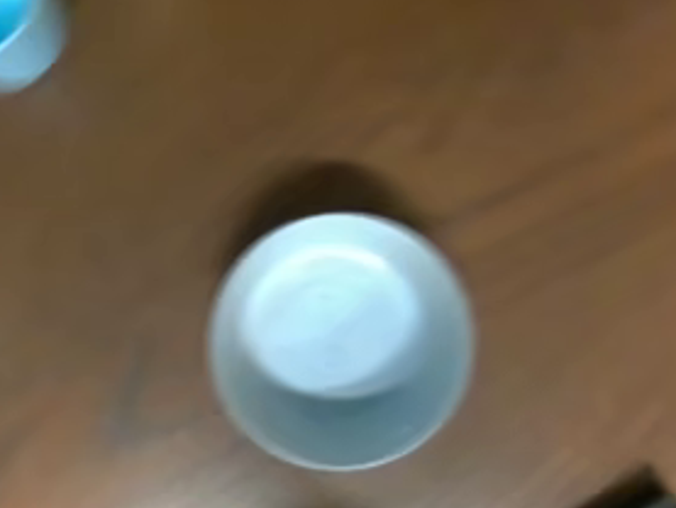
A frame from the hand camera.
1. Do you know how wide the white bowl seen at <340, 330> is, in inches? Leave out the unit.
5.1
